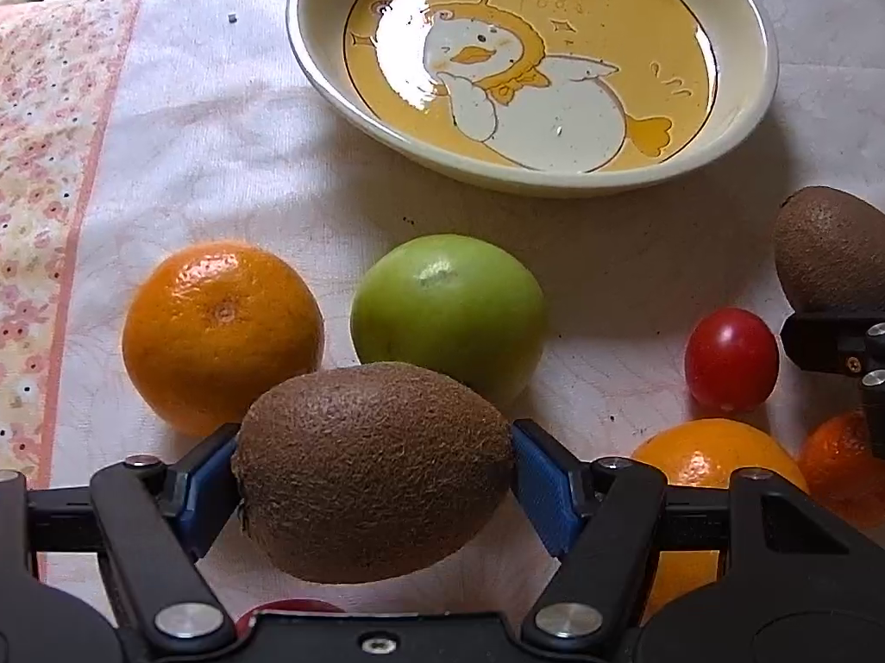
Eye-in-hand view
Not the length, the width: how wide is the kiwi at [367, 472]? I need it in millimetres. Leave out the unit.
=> 56
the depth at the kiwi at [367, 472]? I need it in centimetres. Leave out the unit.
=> 12.0
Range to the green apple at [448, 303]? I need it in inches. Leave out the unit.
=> 6.4
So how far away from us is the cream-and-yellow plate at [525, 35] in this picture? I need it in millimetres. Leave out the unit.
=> 258
